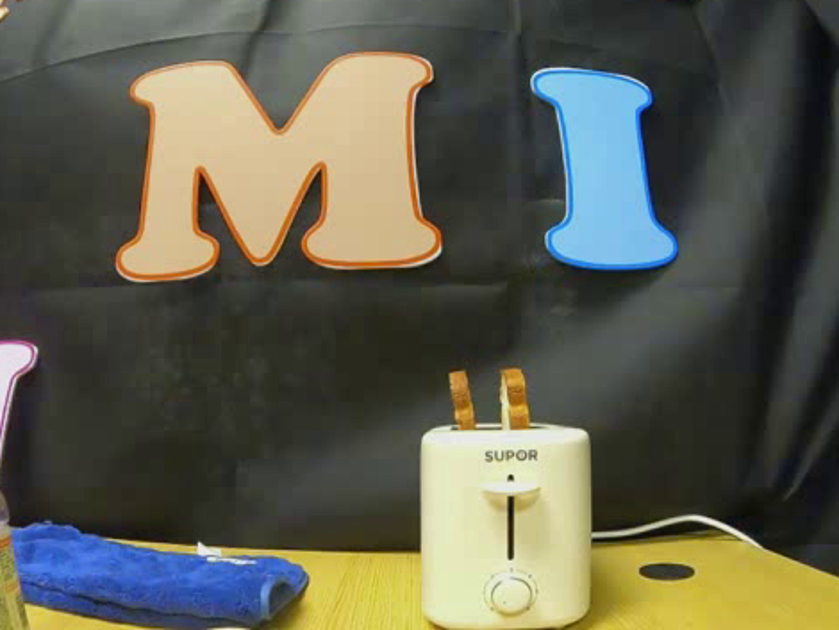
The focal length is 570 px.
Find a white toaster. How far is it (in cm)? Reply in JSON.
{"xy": [504, 473], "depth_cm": 39.4}
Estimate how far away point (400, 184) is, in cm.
62.8
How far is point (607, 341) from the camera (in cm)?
64.2
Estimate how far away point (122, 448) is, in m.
0.64
